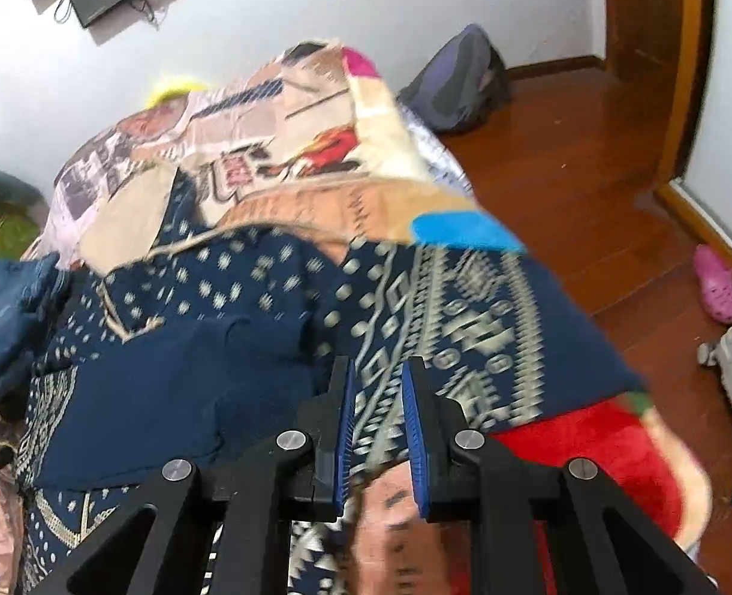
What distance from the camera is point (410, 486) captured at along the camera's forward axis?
15.9 cm

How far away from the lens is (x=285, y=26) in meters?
1.130

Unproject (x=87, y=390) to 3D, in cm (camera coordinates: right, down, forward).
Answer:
(-26.5, 9.2, 27.2)

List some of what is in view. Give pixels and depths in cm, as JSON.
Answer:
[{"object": "bedspread", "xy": [289, 134], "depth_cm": 60.1}, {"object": "wooden floor", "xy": [595, 182], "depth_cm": 100.4}, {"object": "navy patterned garment", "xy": [445, 325], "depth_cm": 22.3}]

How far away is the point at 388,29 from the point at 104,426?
1597 millimetres

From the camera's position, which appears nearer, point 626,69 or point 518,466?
point 518,466

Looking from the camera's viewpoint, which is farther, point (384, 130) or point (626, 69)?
point (626, 69)

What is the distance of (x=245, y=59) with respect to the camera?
1194 mm

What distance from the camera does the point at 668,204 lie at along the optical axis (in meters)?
0.830

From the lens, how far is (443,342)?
213mm

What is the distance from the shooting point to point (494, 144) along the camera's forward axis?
4.023 feet

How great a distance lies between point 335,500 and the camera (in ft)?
0.215

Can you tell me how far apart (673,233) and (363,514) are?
1159 mm

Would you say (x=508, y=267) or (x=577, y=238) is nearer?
(x=508, y=267)

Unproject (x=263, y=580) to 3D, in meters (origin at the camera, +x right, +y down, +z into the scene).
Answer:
(-0.016, 0.043, 0.042)

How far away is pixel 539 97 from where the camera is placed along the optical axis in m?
1.373

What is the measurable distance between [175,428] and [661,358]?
3.020ft

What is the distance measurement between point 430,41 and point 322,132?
1.150 metres
